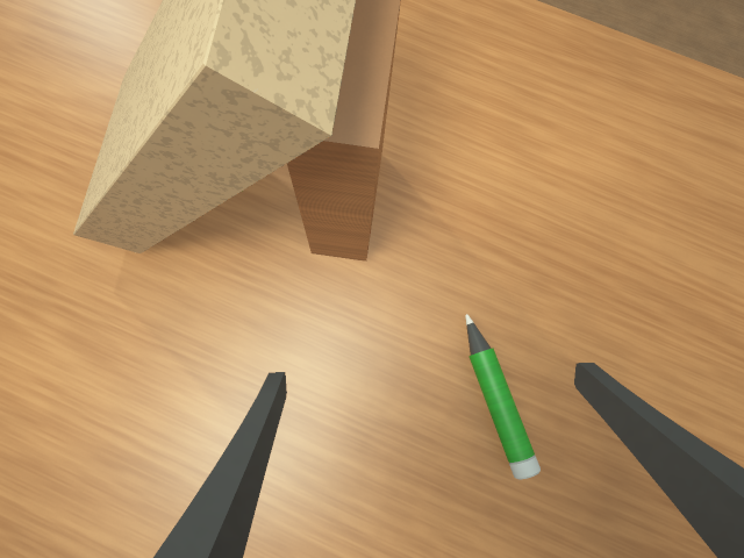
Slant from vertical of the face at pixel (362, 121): 90°
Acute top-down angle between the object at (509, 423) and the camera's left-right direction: 72°
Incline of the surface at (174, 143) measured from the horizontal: 90°
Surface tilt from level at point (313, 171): 90°
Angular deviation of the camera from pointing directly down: 15°
